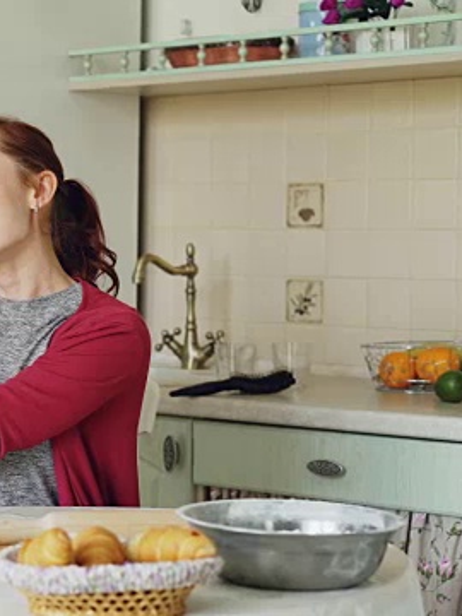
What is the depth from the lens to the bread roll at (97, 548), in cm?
130.6
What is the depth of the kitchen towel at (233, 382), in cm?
303.7
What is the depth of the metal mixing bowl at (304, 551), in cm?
142.5
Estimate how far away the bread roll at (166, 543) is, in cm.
131.8
